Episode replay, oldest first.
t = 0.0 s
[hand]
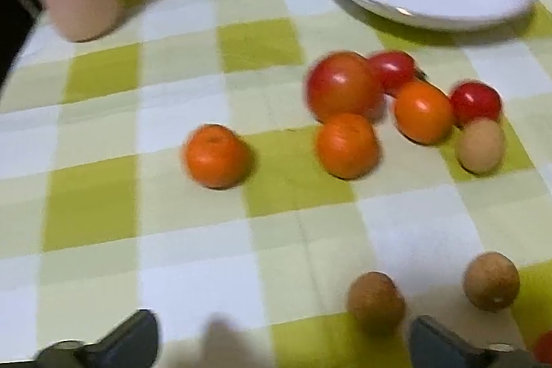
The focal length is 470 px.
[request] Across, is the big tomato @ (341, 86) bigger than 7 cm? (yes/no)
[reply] no
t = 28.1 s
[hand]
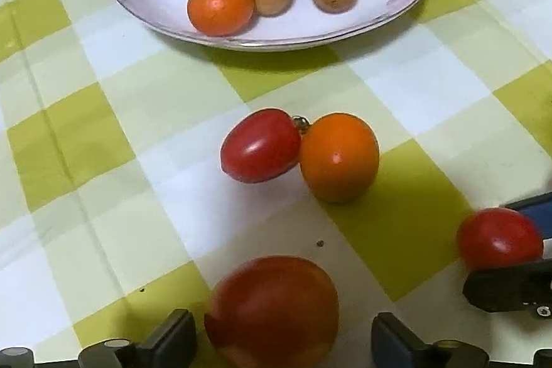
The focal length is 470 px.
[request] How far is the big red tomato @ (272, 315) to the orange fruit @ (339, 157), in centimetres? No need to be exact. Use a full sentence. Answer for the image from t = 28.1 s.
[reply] The vector from the big red tomato @ (272, 315) to the orange fruit @ (339, 157) has a length of 7 cm.
